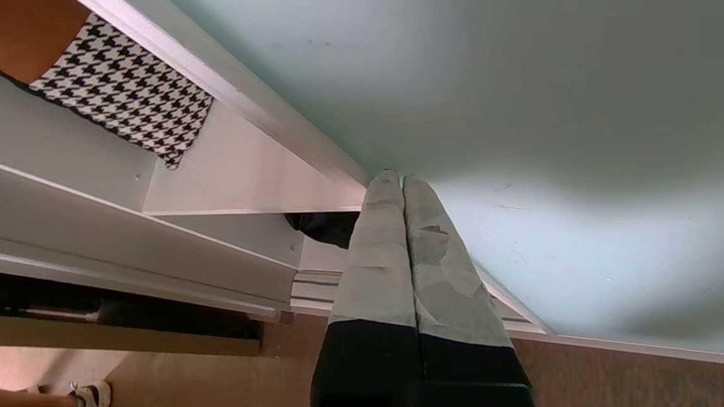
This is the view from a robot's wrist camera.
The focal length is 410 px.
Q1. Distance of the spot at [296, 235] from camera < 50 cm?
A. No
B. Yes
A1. A

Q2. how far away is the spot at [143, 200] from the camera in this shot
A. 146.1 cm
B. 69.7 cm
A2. B

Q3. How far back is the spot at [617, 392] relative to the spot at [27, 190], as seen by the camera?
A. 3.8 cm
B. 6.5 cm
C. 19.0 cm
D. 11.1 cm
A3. C

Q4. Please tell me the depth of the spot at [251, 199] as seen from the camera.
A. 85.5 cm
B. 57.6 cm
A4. B

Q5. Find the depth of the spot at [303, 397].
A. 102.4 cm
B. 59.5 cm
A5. A

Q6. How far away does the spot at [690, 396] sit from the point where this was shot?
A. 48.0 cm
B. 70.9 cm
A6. B

